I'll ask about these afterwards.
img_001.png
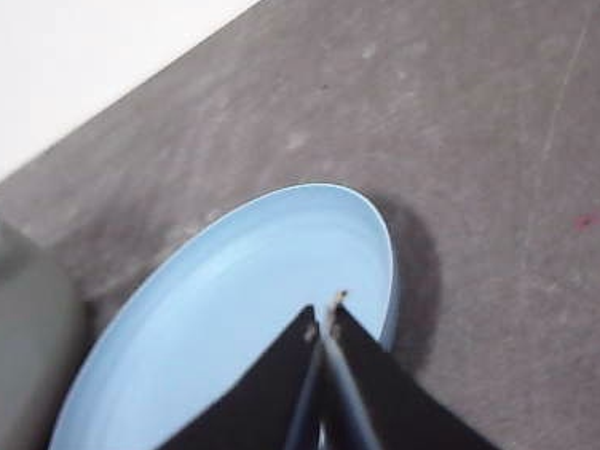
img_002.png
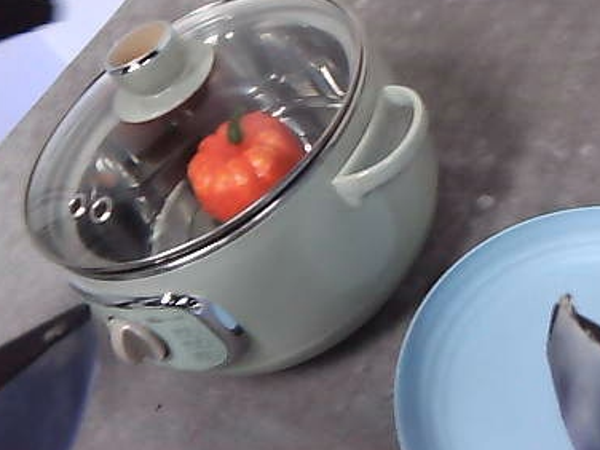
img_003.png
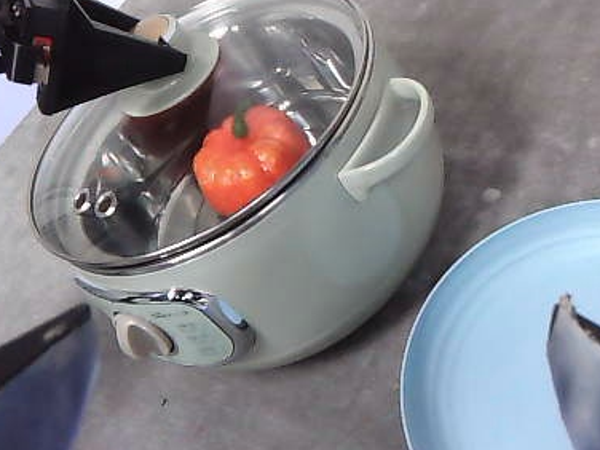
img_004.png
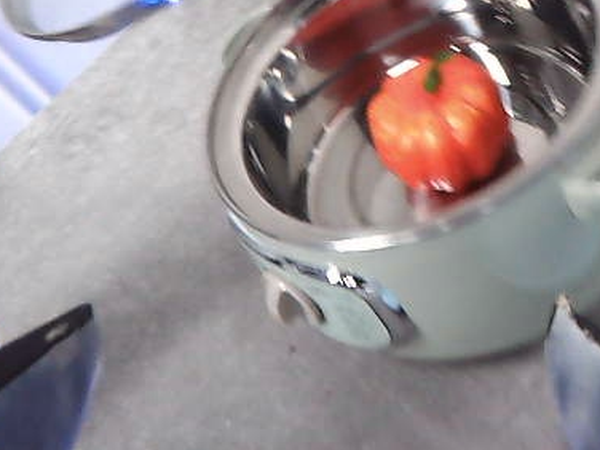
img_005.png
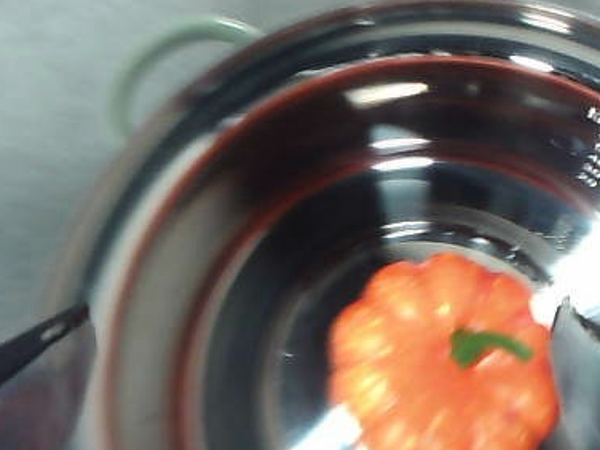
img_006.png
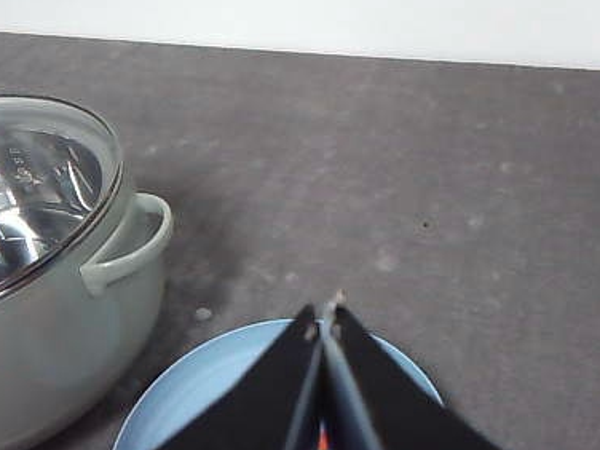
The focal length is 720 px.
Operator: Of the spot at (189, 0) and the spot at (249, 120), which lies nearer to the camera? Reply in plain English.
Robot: The spot at (249, 120) is closer.
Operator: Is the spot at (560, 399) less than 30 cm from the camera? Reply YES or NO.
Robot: NO.
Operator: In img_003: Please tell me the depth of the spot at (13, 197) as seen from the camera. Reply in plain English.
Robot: The spot at (13, 197) sits about 78.2 cm away.
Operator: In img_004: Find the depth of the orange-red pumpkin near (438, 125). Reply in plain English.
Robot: I'd estimate 38.0 cm.
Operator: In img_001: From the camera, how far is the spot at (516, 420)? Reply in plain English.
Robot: 24.3 cm, roughly.
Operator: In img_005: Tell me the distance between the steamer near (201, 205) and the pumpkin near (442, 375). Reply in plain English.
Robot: Close to 10.1 cm.
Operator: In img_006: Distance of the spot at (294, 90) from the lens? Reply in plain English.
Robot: Looks like 78.3 cm.
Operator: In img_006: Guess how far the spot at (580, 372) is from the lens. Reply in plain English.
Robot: 47.2 cm, roughly.
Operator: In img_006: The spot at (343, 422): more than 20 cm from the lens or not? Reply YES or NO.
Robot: NO.
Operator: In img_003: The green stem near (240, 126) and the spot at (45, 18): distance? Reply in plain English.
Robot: They're about 14.8 cm apart.
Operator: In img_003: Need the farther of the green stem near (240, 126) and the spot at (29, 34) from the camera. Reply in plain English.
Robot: The green stem near (240, 126) is the farther one.
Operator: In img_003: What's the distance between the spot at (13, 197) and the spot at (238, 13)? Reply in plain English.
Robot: I get 41.4 cm.
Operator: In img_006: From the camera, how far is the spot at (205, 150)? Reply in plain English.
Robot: About 71.0 cm.
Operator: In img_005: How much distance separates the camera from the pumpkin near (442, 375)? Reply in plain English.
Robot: Depth: 22.9 cm.
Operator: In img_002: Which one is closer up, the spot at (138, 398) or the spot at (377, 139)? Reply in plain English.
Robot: The spot at (377, 139) is closest.
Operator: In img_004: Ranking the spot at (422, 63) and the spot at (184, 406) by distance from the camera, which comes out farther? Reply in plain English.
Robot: The more distant is the spot at (184, 406).
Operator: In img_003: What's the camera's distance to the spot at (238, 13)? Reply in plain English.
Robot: It's 48.5 cm away.
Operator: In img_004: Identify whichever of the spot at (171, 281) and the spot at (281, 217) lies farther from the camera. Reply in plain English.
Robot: The spot at (171, 281) is farther.
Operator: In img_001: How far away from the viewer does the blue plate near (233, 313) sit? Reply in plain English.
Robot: 38.2 cm from the camera.
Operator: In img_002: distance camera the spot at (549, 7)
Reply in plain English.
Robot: 55.9 cm or so.
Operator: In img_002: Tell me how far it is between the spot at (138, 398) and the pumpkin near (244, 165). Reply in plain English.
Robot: About 18.9 cm.
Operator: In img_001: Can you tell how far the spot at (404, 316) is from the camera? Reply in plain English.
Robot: 30.6 cm from the camera.
